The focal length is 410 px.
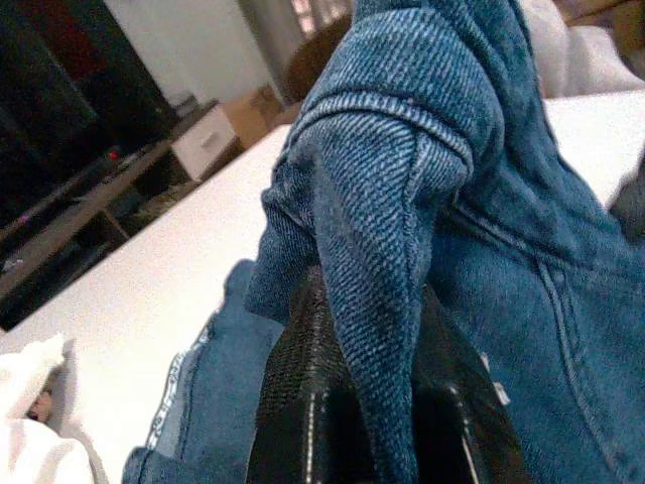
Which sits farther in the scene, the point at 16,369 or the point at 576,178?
the point at 16,369

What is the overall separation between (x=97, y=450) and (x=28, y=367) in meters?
0.130

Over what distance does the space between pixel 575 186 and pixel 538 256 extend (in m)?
0.027

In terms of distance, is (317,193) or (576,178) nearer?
(317,193)

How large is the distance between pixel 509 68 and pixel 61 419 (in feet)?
1.550

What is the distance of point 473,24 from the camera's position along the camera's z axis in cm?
7.8

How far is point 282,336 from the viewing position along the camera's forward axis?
7.0cm

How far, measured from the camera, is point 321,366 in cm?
5.9

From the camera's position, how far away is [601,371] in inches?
4.56

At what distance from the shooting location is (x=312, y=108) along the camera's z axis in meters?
0.074

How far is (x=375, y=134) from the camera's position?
0.207 feet

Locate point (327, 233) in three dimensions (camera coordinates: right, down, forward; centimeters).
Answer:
(0.0, -0.2, 6.6)

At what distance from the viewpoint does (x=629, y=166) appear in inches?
13.18

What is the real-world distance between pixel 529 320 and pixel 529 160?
4.3cm

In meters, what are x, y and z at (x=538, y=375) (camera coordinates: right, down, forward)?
(0.058, 0.036, 0.110)

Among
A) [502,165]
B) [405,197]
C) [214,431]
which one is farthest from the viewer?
[214,431]

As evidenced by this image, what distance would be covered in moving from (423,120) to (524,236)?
6.4 centimetres

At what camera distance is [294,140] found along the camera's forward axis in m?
0.082

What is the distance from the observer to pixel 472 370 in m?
0.061

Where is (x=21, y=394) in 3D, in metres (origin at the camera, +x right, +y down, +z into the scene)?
(-0.275, 0.135, 0.366)

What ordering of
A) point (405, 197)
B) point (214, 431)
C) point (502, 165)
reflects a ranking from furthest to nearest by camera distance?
point (214, 431) → point (502, 165) → point (405, 197)

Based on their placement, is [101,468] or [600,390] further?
[101,468]

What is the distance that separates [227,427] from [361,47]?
0.281 meters
